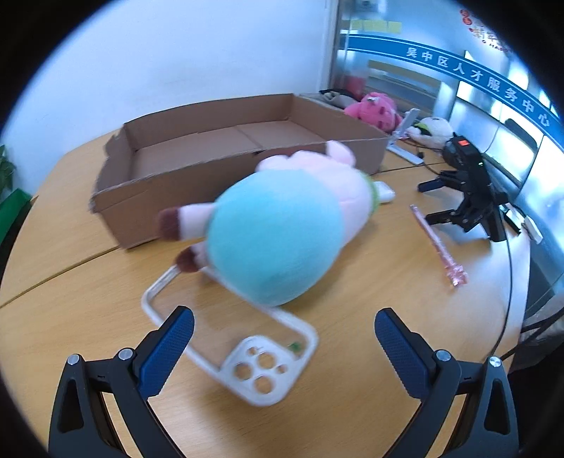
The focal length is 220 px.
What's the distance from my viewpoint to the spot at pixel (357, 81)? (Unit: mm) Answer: 851
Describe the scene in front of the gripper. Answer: A wooden table holds a plush toy with a round turquoise body, lying by an open cardboard box and a white frame-like object. Farther back are a pink plush toy, a thin pink item and a black device with a cable. Behind the table are a pale wall and glass with a blue banner of Chinese characters.
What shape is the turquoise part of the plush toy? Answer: It is rounded, like a ball.
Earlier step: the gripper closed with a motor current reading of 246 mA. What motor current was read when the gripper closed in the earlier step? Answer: The motor current reading was 246 mA.
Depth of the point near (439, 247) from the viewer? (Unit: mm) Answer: 247
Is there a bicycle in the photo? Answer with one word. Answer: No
